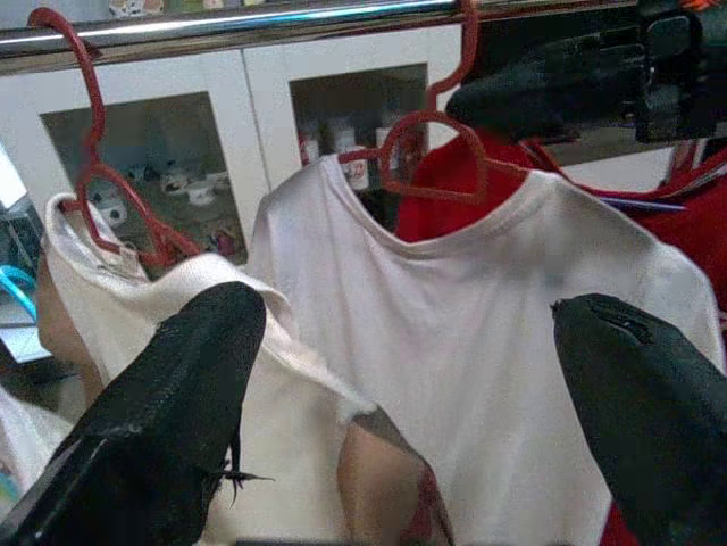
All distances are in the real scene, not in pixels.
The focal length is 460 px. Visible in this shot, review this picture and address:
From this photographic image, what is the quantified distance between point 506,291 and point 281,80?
0.55 m

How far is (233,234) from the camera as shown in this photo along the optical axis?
0.92 metres

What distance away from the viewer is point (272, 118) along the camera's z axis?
0.74m

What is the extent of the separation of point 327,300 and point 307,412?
0.18 metres

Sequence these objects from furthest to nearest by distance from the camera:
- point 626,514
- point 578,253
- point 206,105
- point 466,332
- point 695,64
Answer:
point 206,105 → point 466,332 → point 578,253 → point 695,64 → point 626,514

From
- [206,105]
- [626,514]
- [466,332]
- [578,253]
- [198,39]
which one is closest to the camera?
[626,514]

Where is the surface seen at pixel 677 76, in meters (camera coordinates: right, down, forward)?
(0.133, -0.085, 0.199)

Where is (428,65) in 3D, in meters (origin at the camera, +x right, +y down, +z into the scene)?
(0.097, -0.351, 0.774)

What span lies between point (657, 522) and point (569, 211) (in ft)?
0.84

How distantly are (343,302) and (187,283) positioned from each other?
0.641 feet

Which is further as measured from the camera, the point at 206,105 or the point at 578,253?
the point at 206,105

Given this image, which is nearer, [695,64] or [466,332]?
[695,64]

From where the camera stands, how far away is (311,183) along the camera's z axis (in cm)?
38.3

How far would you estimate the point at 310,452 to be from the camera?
272 mm

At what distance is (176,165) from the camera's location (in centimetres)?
92.5

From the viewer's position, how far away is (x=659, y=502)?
2.72 inches

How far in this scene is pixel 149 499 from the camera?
6.2 centimetres

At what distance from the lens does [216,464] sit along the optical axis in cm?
7.9

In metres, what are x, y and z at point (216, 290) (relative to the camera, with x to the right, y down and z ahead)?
(-0.032, 0.004, 0.095)

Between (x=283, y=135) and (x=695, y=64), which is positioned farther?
(x=283, y=135)

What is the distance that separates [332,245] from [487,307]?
14.0cm

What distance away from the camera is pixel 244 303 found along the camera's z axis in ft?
0.31

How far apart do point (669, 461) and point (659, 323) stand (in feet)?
0.08
